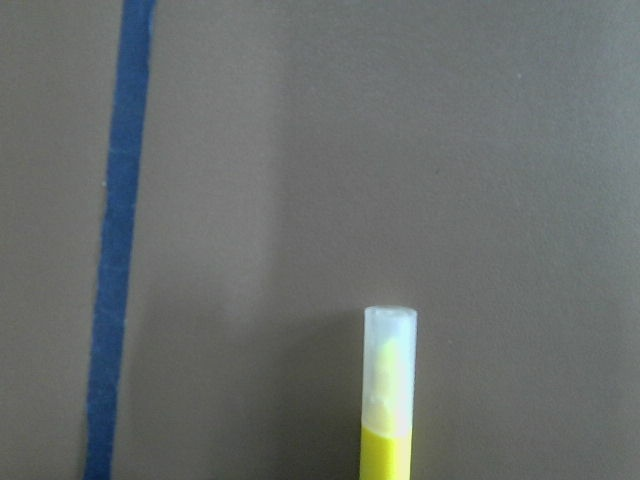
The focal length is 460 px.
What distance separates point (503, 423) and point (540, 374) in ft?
0.066

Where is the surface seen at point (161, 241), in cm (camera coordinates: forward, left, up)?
(14.6, 5.0, -0.1)

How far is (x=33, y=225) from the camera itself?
14.5cm

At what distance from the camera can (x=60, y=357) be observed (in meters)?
0.148

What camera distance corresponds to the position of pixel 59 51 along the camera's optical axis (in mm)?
141

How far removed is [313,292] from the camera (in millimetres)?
147

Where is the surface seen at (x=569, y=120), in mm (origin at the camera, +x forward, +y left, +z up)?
(144, -77, 37)

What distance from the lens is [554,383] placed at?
0.150 metres

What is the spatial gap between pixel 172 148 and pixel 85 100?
0.030 meters

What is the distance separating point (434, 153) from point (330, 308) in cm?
5.9

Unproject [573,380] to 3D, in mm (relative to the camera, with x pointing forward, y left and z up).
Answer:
(150, -82, -46)

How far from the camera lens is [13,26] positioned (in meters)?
0.140

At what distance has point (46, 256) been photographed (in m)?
0.146

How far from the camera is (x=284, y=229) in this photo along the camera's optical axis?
0.146 m

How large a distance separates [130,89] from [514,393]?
155 millimetres

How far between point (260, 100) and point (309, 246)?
4.8 cm

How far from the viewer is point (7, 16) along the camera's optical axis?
0.140 meters
